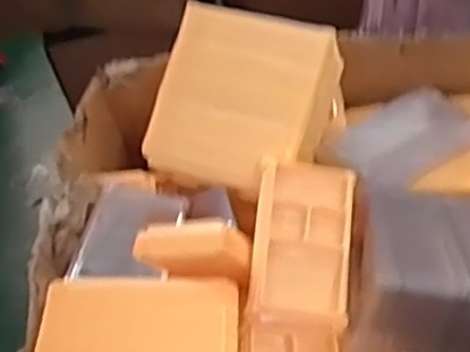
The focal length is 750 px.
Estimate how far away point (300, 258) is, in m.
0.60
